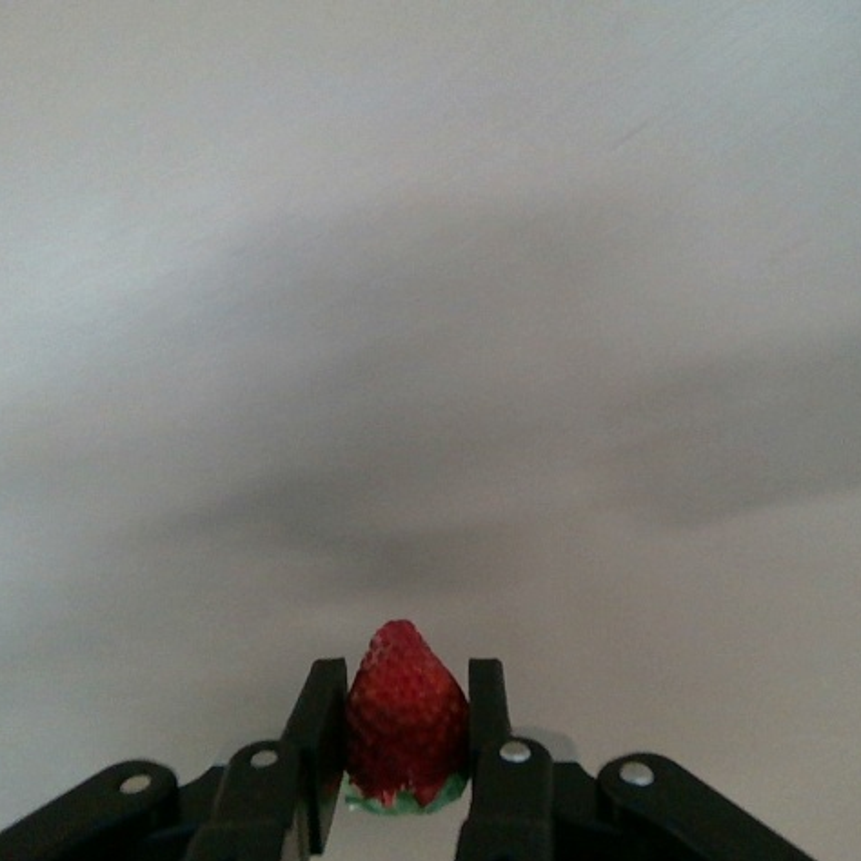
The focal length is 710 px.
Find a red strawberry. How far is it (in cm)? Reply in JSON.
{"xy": [405, 700], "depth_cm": 14.2}
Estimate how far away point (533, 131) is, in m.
0.203
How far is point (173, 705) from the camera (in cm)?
32.2
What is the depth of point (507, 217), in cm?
21.4
